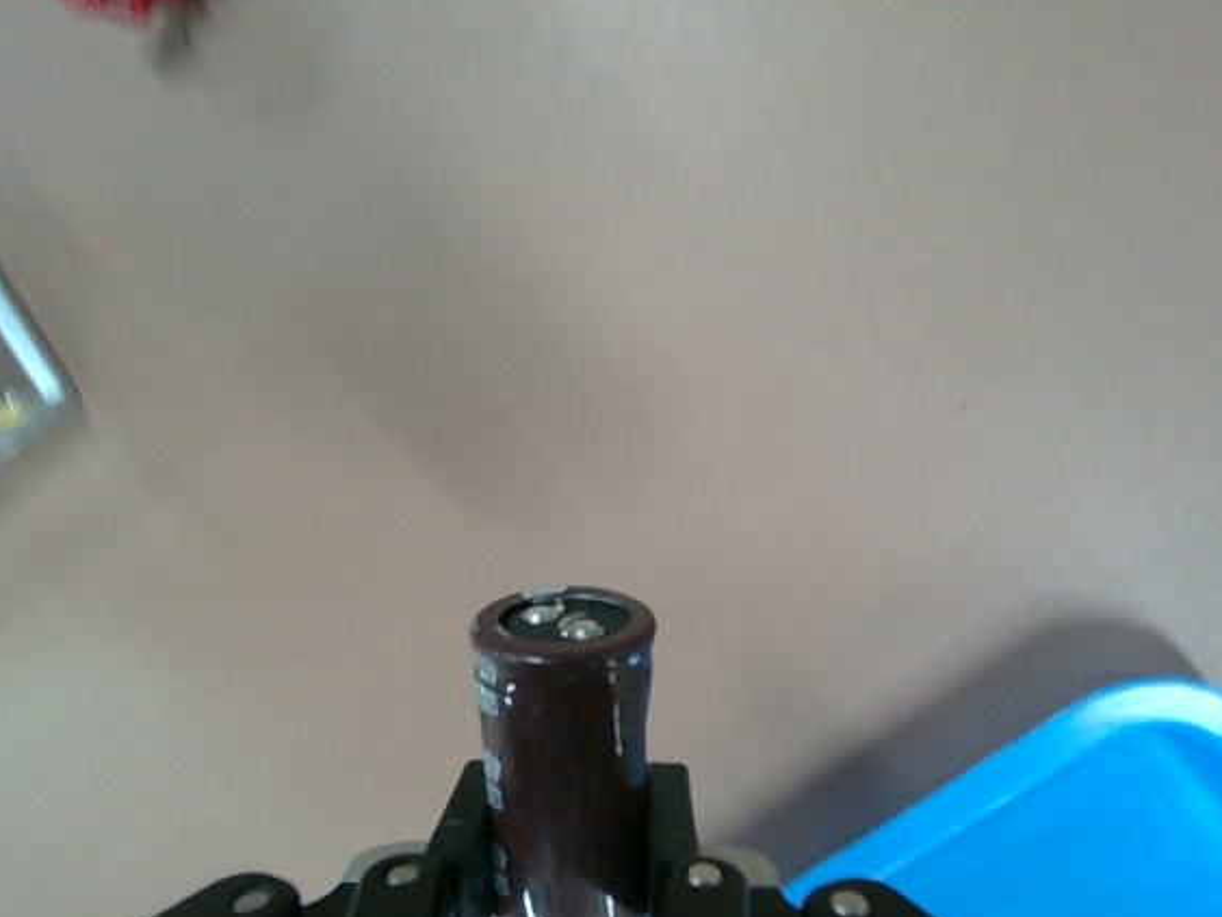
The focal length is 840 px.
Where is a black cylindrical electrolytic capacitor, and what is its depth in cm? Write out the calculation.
Pixel: (564, 666)
Edges: (488, 786), (646, 786)
Size in the image = 646 - 488 = 158 px
Real size ≈ 2.5 cm
Distance = focal length · real size / size in the image = 840 · 2.5 / 158 = 13.3 cm
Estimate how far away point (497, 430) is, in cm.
30.1
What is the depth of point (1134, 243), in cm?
24.7
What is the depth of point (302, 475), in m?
0.32
